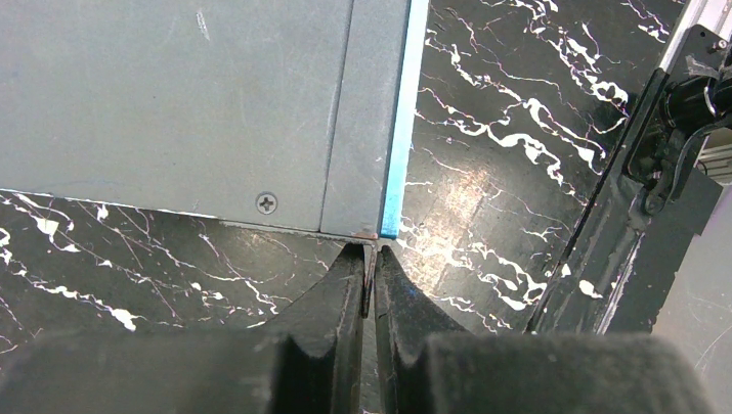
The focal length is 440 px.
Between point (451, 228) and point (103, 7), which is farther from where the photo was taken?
point (451, 228)

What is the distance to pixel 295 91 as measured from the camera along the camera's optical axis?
0.377 ft

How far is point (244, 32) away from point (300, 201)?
0.05 meters

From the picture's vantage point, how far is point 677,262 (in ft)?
1.55

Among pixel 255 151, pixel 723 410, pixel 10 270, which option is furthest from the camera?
pixel 723 410

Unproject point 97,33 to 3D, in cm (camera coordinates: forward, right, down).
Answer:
(11.6, -7.1, -4.6)

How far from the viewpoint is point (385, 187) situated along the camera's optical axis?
0.375ft

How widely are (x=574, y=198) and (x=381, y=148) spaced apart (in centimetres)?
41.2

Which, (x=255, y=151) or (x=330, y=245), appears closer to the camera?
(x=255, y=151)

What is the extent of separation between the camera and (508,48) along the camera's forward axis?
466 millimetres

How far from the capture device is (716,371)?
0.47 meters

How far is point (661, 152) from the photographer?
0.47 metres

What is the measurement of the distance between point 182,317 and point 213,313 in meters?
0.03

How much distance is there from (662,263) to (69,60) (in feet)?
1.79

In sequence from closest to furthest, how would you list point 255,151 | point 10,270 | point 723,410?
point 255,151 → point 10,270 → point 723,410

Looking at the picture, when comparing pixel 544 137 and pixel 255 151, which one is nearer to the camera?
pixel 255 151

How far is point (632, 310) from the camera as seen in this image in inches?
18.23

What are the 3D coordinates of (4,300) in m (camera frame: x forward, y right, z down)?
(0.397, -0.321, 0.083)

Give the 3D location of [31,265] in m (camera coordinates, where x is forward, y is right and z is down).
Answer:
(0.401, -0.301, 0.052)

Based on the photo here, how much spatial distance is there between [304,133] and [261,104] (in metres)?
0.01

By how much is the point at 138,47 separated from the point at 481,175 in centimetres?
38.3

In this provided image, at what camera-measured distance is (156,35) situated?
0.12m

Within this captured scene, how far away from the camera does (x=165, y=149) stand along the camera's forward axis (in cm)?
11.5
